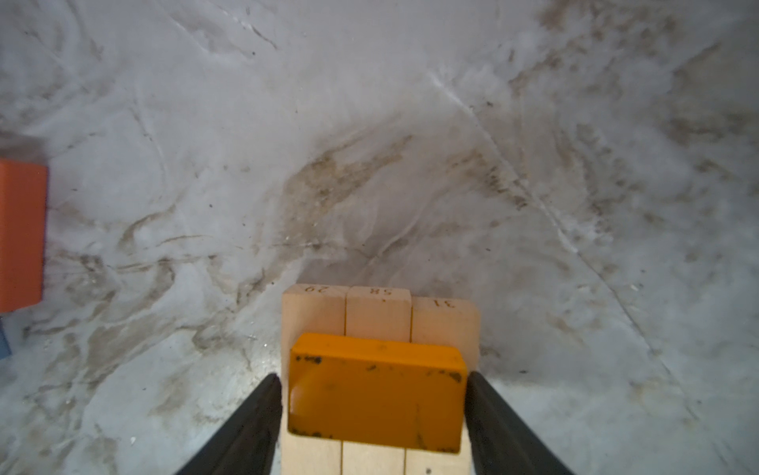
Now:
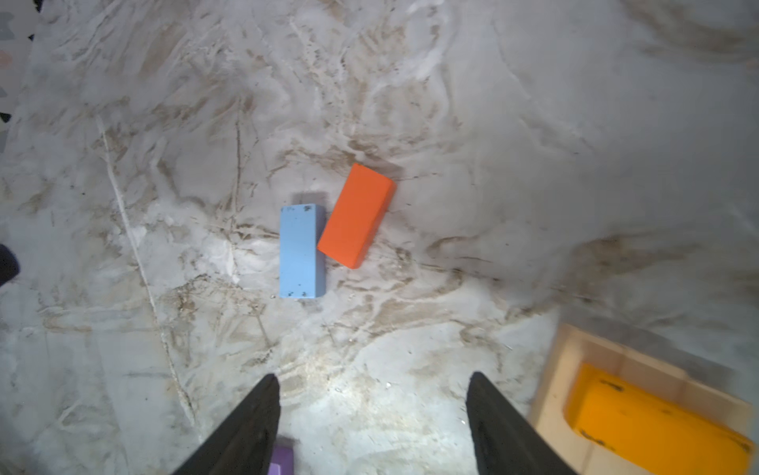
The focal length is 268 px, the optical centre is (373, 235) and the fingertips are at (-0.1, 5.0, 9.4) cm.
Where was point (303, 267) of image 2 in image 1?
out of view
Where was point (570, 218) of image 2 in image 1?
[271, 145]
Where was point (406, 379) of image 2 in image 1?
[151, 423]
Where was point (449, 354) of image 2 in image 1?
[190, 372]
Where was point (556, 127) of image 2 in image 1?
[221, 22]
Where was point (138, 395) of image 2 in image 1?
out of view
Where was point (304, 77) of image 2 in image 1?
out of view
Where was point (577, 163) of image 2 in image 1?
[258, 67]
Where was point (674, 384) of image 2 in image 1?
[404, 315]
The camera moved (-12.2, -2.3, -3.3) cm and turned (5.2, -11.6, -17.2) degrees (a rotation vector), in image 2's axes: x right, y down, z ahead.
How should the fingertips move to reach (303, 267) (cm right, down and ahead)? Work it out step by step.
Same point in image 1: out of view, so can't triangulate
Depth by eye ≈ 18.2 cm
Right of the camera ≈ -4.8 cm
Down from the camera ≈ 2.0 cm
From the fingertips = (right, down, depth) - fingertips = (-4.8, 2.0, 18.2) - (-0.1, 5.0, 9.4) = (-4.7, -3.0, 8.8) cm
If I closed now, would that point be between the fingertips? no
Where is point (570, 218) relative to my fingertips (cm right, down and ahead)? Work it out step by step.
Same point in image 1: (271, 145)
Lens distortion: small
With the camera's turn undone = (271, 145) rotated by (-5.2, 11.6, 17.2) degrees = (356, 158)
Parallax in x = 356 - 570 = -214 px
Pixels from centre = 356 - 373 = -17 px
Depth = (focal length · move right - pixels from centre · move ahead) / parallax = (268 · (-12.2) - (-17) · (-3.3)) / (-214) = (-3269.6 - 56.1) / (-214) = -3325.7 / (-214) = 15.5 cm
Right of the camera = (x - centre x) · depth / focal length = (570 - 373) · 15.5 / 268 = 11.4 cm
Down from the camera = (y - centre y) · depth / focal length = (218 - 235) · 15.5 / 268 = -1.0 cm
From the fingertips = (right, down, depth) - fingertips = (11.4, -1.0, 15.5) - (-0.1, 5.0, 9.4) = (11.5, -6.0, 6.1) cm
If I closed now, would that point be between the fingertips? no
